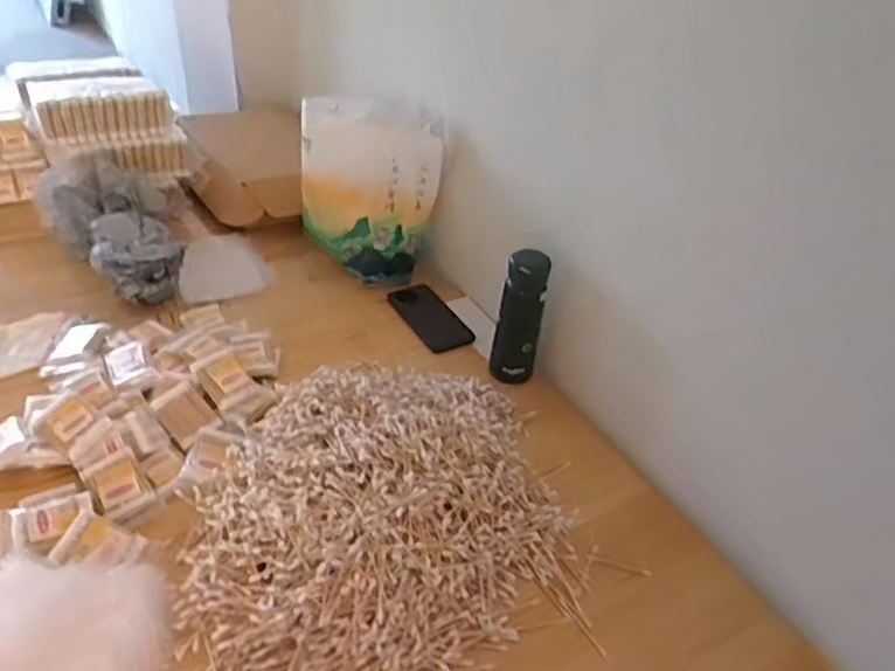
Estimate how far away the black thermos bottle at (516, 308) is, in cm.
83.6
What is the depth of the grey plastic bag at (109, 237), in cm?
98.6
